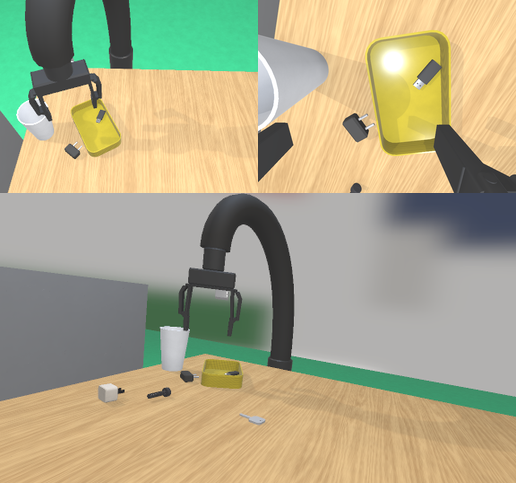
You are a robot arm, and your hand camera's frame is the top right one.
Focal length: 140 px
- fingertips to the cup at (x=286, y=76) under 5 inches?
- Yes
- how much to nudge the hand left or right for the charger at (x=357, y=127)
- Roughly 1.1 inches left.
- By how much should the gripper move forward to bring its tips level with the charger at (x=357, y=127)?
- Approximately 3.8 inches.
